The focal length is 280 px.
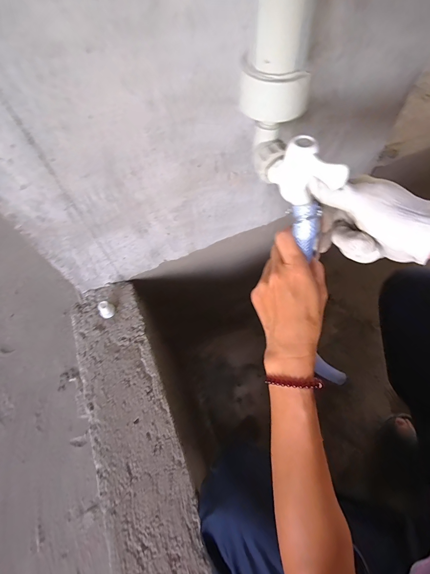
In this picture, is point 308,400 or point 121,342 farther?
point 121,342

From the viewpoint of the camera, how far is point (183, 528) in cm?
34.0

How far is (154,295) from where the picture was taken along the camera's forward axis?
0.70 meters

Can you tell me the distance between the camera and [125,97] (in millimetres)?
287

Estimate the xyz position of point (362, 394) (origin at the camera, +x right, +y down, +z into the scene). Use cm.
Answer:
(37.8, 27.5, 72.3)

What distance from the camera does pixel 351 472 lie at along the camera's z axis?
64.5cm

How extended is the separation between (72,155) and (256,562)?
1.541 ft

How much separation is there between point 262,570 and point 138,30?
526 mm

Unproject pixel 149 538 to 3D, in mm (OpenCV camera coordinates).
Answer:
(-78, 299, 336)

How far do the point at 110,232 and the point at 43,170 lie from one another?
12.1 centimetres

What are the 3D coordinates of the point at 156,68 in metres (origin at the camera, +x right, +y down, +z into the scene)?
(-0.058, -0.215, 0.278)

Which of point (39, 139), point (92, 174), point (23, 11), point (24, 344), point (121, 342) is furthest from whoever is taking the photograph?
point (24, 344)

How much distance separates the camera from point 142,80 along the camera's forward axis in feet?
0.92

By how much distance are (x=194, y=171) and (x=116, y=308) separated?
26.2 cm

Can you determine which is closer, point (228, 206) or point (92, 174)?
point (92, 174)

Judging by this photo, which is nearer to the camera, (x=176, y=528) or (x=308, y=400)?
(x=308, y=400)

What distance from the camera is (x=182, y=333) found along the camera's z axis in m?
0.73

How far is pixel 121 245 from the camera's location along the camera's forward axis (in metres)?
0.45

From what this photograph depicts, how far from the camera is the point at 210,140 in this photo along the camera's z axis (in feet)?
1.19

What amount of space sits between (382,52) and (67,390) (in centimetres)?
90.9

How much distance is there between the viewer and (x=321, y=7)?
293mm

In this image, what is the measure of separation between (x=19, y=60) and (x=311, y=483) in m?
0.44

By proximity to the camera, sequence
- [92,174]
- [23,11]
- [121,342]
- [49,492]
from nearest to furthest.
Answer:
1. [23,11]
2. [92,174]
3. [121,342]
4. [49,492]
